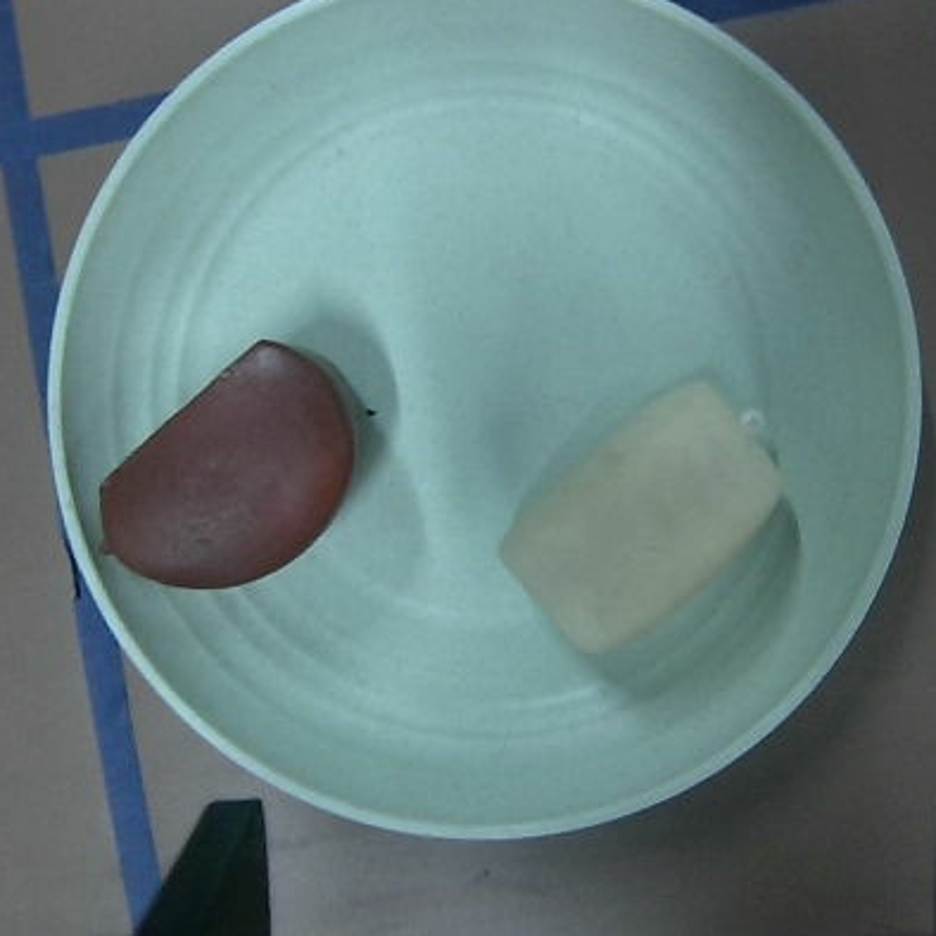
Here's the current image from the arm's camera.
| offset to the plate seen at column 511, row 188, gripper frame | left by 0.5 inches / up by 4.1 inches / forward by 4.7 inches |
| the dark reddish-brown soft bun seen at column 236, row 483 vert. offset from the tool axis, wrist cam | up by 1.5 inches |
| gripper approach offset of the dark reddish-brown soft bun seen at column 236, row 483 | 3.3 inches |
